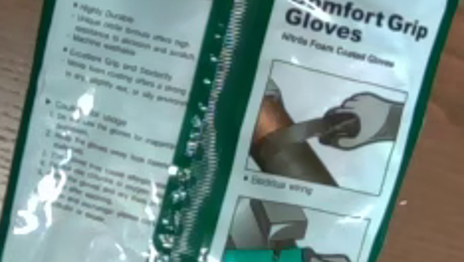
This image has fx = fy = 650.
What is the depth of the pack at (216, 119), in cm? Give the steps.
Actual size: about 13.4 cm
Endpoints: (33, 80), (407, 161)
Size in the image = sqrt((407 - 33)^2 + (161 - 80)^2) = 383 px
Distance = focal length * actual size / size in the image = 650 * 13.4 / 383 = 22.7 cm
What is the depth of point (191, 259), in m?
0.222
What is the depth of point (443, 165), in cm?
24.7
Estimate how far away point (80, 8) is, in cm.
21.2
